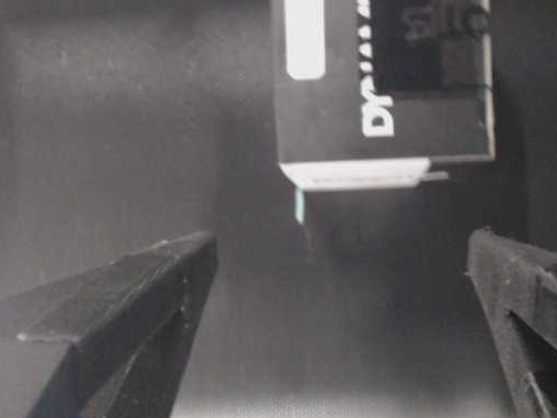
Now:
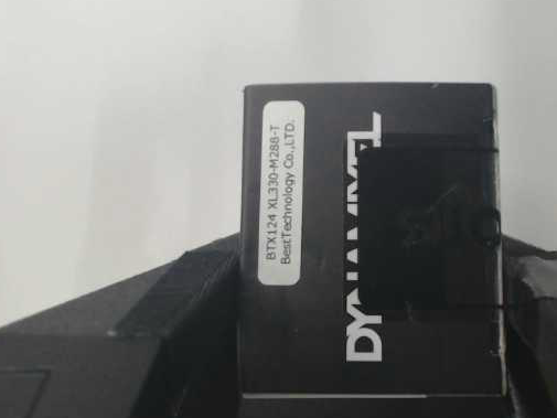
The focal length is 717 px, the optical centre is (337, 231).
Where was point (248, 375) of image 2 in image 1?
moved
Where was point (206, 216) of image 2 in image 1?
out of view
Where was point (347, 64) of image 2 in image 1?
out of view
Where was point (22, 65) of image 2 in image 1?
out of view
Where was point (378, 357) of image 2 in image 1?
moved
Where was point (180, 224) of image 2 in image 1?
out of view
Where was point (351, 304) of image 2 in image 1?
moved
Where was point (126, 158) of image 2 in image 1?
out of view
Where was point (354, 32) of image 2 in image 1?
out of view
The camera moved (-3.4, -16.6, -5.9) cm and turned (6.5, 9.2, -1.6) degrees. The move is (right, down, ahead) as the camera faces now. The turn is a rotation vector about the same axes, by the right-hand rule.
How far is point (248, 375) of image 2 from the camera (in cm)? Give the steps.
Same point in image 1: it moved, so can't triangulate
Depth by eye ≈ 12.5 cm
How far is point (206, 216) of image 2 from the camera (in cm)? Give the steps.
Same point in image 1: out of view, so can't triangulate
Depth by eye ≈ 19.1 cm
